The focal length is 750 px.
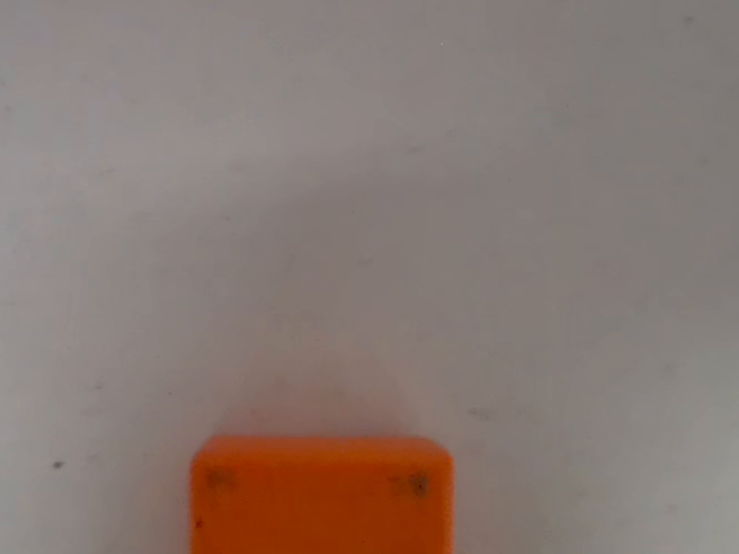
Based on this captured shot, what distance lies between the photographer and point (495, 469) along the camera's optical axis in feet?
0.31

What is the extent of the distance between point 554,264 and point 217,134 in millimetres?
44

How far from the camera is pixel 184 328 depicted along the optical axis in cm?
8.7

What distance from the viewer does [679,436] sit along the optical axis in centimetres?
9.9

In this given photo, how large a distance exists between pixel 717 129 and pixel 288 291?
0.06 m

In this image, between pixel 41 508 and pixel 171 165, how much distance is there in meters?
0.04

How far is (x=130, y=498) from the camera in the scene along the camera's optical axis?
0.280 feet

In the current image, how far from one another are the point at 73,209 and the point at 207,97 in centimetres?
2.0

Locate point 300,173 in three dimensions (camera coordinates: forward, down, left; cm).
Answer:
(9.1, -1.1, 0.9)

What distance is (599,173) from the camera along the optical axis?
98mm

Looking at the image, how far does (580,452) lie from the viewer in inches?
3.81

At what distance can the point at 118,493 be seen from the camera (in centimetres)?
8.5

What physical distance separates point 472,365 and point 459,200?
19 mm

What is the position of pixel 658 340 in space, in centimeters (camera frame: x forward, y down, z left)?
(9.9, 0.8, -3.6)

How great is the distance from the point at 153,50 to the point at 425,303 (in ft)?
0.14

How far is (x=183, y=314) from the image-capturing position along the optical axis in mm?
87

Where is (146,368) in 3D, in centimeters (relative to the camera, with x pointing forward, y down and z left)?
(8.6, 1.0, 2.7)

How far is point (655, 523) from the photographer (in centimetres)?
9.8
